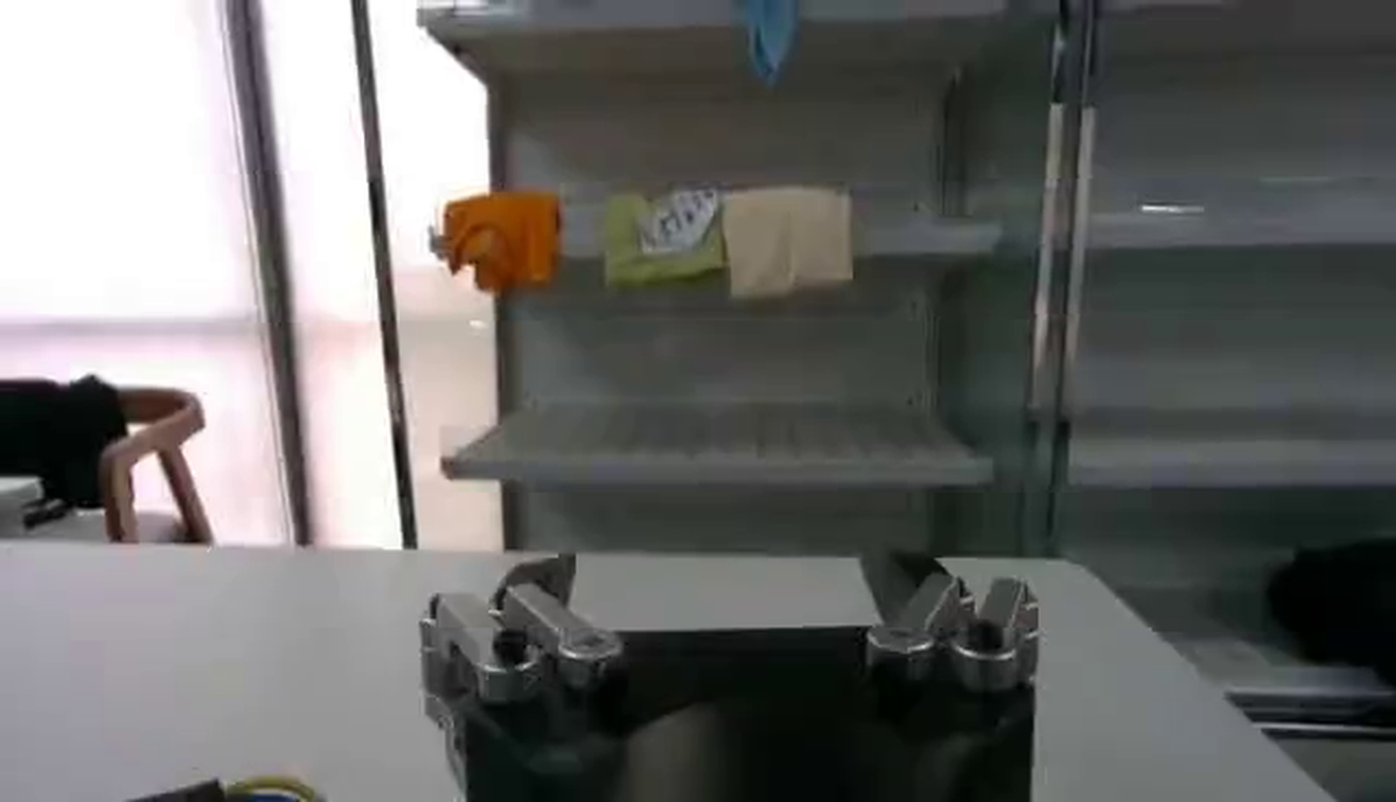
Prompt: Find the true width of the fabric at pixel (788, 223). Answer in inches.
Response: 7.3 inches

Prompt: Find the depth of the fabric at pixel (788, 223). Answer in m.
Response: 1.097 meters

